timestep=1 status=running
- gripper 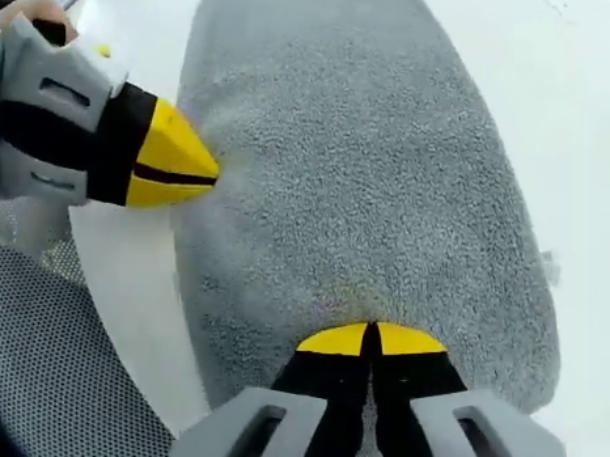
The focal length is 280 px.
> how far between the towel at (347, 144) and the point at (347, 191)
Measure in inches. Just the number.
1.0
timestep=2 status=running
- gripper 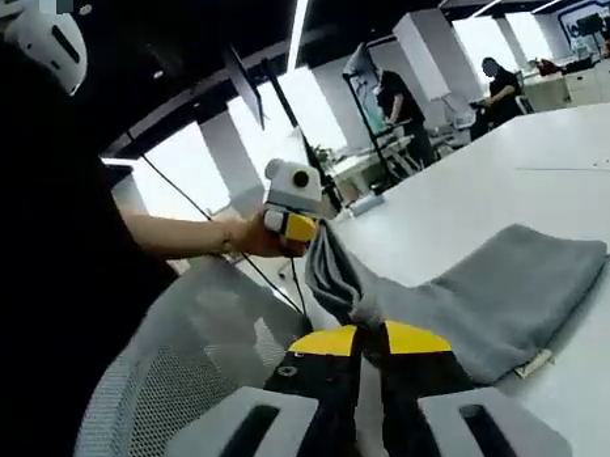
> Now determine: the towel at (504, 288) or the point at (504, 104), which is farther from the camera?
point at (504, 104)
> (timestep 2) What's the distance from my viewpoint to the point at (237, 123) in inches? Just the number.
173.9
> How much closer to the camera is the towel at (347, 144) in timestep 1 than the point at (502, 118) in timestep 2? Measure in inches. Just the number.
78.3
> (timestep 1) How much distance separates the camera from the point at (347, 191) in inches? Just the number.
5.2
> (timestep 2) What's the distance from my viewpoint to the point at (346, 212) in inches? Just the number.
38.3
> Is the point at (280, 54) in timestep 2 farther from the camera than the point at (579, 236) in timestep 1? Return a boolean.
true
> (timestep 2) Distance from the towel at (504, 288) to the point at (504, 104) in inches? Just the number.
111.8
